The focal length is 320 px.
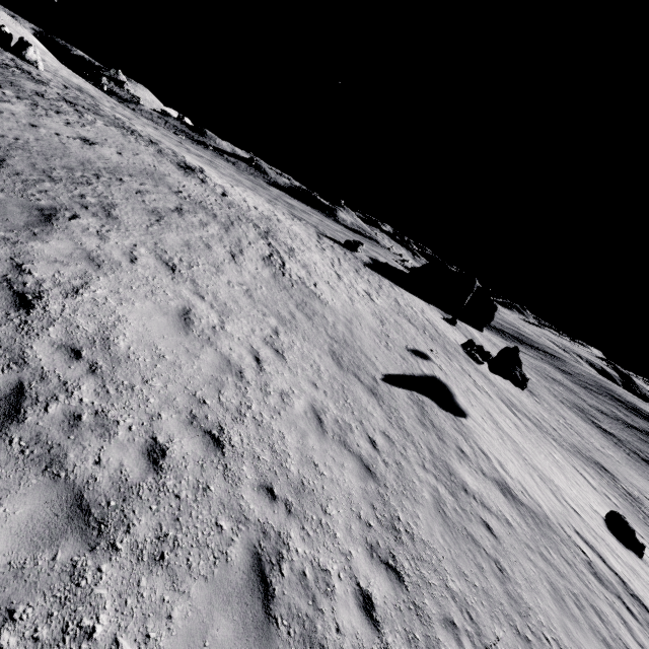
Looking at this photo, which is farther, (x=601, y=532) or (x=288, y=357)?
(x=601, y=532)

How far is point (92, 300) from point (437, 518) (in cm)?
945

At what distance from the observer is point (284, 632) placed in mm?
4230

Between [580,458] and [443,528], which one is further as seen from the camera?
[580,458]

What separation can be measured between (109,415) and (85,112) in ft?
70.2

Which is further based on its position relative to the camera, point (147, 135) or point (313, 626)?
point (147, 135)

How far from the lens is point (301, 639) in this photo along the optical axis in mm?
4289

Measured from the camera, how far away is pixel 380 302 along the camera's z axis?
2523 centimetres

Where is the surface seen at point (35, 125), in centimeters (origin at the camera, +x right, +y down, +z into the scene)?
(-1051, -726, 1182)

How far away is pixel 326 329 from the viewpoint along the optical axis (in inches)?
545

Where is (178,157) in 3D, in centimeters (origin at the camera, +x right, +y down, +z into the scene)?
(-1080, -1239, 2409)

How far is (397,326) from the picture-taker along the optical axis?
22.7m

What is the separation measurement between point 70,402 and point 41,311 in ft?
6.66

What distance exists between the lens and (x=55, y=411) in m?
4.71

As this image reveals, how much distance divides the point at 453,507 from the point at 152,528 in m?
7.92

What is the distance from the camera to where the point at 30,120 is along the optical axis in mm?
11961

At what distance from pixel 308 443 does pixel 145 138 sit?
25.0m

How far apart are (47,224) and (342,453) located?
29.1 feet

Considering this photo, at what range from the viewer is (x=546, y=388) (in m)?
50.0

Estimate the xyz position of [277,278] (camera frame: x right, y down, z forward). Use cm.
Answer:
(-216, -211, 1486)

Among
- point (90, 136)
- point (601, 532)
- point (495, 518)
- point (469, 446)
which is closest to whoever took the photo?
point (495, 518)

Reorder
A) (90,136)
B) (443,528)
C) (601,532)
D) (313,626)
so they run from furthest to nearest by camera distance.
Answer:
(601,532) > (90,136) > (443,528) > (313,626)

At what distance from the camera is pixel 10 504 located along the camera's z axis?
367 centimetres
